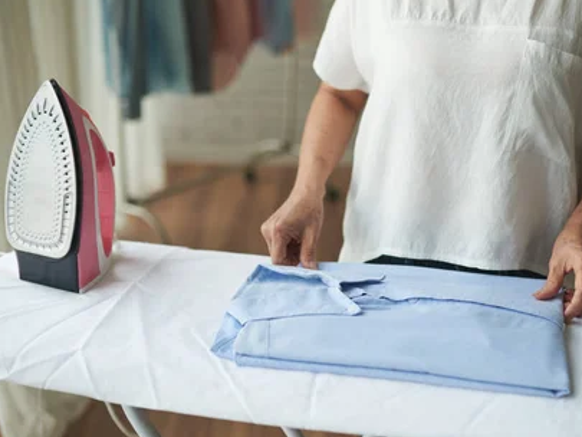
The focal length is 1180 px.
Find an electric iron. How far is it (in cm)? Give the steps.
Location: (61, 194)
Edges: (52, 79), (66, 289)
Size in pixels = √((66 − 52)² + (289 − 79)²) = 210 px
Actual size ≈ 25.5 cm
Distance from the camera = focal length × actual size ÷ size in pixels = 1180 × 25.5 ÷ 210 = 143.3 cm
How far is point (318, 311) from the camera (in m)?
1.388
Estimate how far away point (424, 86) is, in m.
1.511
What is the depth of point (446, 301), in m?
1.410
